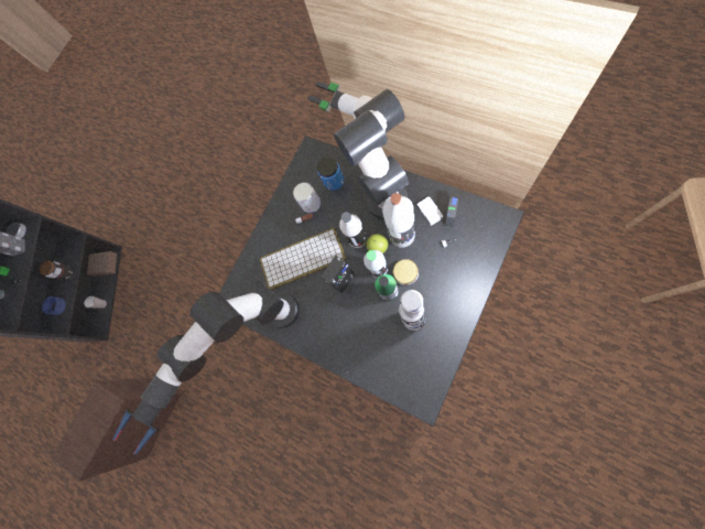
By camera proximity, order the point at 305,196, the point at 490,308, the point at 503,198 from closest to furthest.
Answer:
the point at 305,196, the point at 503,198, the point at 490,308

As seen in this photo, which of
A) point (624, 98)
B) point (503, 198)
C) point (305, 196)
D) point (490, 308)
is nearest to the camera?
point (305, 196)

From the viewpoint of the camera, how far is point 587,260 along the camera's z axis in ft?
6.194

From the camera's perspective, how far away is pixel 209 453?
1984 millimetres

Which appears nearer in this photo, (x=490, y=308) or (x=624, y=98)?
(x=490, y=308)

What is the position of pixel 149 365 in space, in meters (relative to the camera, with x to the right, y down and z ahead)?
(-1.185, 0.588, 2.176)

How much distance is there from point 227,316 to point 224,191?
5.397ft

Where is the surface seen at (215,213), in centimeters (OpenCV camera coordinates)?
(-86.6, -32.4, 235.8)

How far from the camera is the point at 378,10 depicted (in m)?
1.089

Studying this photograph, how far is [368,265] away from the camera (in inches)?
46.00

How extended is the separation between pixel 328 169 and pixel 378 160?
0.251 metres

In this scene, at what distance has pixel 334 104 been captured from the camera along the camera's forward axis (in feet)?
4.027

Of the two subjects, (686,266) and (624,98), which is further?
(624,98)

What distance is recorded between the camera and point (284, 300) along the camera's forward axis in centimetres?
129.1

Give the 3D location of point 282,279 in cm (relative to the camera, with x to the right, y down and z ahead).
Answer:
(-25.0, 5.3, 133.1)

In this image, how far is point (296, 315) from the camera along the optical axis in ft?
4.219

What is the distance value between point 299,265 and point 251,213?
3.658ft

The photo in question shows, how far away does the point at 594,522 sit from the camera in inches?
63.50

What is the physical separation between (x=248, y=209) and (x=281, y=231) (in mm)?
1021

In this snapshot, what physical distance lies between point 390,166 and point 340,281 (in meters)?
0.392

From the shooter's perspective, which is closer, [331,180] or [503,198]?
[331,180]

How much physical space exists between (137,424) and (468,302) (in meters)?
1.706

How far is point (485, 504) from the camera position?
1.702 meters
